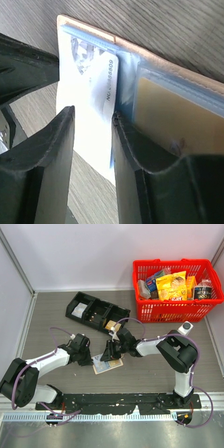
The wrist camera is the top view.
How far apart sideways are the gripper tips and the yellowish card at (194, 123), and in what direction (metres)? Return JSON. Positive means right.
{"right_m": 0.044}
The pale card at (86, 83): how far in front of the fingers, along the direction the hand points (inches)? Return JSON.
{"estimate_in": 0.8}
